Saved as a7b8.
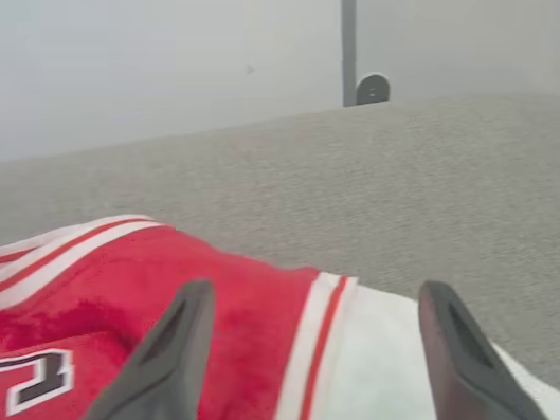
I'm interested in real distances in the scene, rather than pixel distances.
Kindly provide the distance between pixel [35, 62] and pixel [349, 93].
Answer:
Approx. 33.0 centimetres
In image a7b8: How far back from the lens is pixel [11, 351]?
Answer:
Approx. 20.8 centimetres
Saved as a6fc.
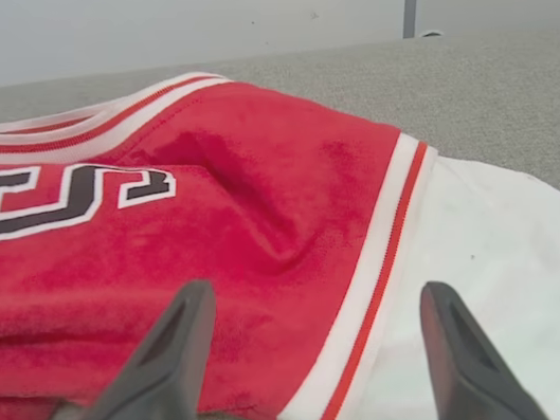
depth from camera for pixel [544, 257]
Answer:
Approx. 18.1 centimetres
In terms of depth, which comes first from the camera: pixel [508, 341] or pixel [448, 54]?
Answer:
Pixel [508, 341]
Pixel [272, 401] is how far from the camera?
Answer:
Approx. 15.4 centimetres
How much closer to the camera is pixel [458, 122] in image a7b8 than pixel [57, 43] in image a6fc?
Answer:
18.6 centimetres
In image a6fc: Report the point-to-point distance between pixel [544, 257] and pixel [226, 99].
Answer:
Approx. 13.4 centimetres
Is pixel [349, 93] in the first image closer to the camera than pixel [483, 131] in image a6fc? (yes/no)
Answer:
No
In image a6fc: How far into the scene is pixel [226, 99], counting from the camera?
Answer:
Approx. 21.1 centimetres
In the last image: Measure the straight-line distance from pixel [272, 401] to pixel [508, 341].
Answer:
Approx. 7.7 centimetres
